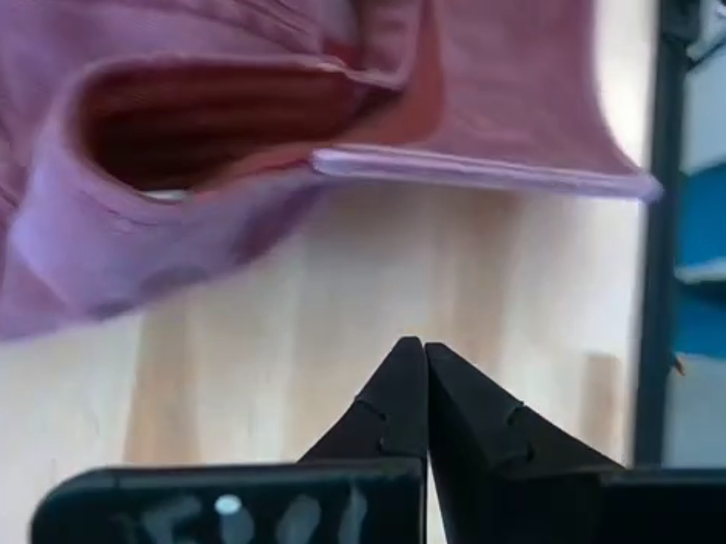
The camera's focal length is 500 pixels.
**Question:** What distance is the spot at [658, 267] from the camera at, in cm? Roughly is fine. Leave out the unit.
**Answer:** 23

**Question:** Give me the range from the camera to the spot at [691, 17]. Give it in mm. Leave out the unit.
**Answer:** 208

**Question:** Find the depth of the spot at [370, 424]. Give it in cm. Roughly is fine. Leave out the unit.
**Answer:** 7

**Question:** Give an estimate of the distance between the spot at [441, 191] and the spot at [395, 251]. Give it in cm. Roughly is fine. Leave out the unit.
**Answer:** 3

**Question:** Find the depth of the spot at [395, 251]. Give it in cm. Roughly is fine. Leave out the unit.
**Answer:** 19

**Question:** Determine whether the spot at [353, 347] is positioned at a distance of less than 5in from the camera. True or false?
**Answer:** False

